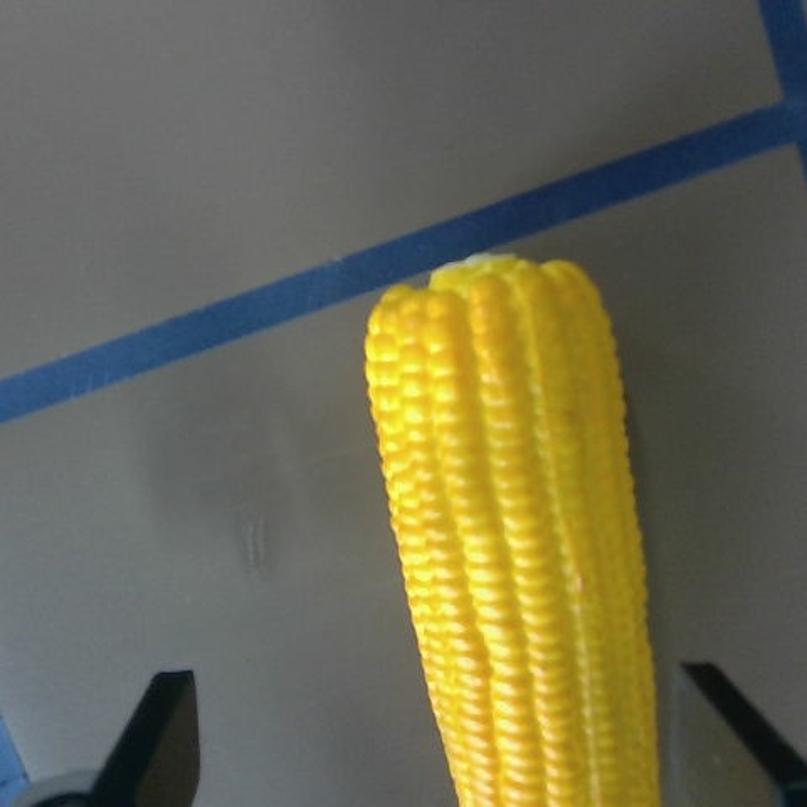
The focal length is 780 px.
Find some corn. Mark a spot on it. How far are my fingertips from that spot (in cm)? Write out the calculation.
Where the fingertips would meet: pixel (427, 685), depth ≈ 16.0 cm
Corn: pixel (491, 362), depth ≈ 15.2 cm
Ahead = object depth − fingertip depth = 15.2 − 16.0 = -0.8 cm
Right of the fingertips ≈ 1.2 cm
Down from the fingertips ≈ -6.6 cm
Total distance = √(ahead² + right² + down²) = √((-0.8)² + 1.2² + (-6.6)²) = 6.8 cm
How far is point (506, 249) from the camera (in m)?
0.19
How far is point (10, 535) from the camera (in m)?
0.20
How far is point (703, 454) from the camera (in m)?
0.20
